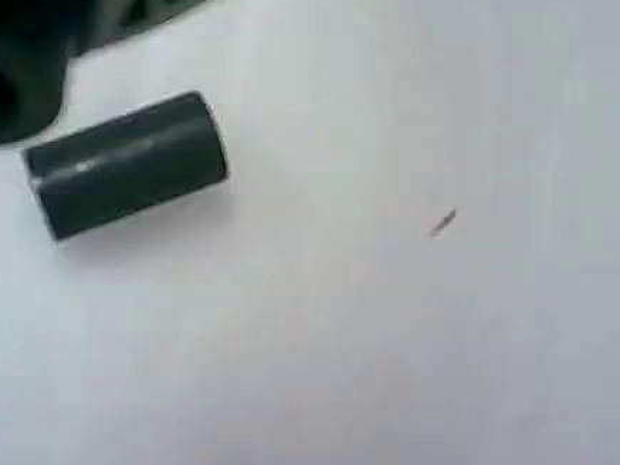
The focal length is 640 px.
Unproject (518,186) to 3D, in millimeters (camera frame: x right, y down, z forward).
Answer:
(91, -20, 288)

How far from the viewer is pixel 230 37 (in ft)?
0.946

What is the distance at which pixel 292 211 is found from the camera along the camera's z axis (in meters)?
0.285

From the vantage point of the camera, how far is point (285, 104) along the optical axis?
288 mm

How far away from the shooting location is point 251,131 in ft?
0.940

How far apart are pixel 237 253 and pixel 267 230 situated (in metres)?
0.017

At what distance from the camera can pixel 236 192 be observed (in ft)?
0.934

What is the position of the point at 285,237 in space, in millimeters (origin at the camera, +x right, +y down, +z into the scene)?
(-11, 2, 284)

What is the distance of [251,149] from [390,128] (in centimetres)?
6.3

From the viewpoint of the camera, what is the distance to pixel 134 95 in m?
0.286

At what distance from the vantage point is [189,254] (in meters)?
0.283

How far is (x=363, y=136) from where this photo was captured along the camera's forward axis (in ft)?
0.944

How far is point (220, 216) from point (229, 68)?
67 millimetres

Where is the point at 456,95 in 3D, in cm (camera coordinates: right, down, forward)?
(6.5, -6.1, 28.9)

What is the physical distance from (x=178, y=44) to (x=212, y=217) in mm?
80

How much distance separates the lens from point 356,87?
0.948 feet
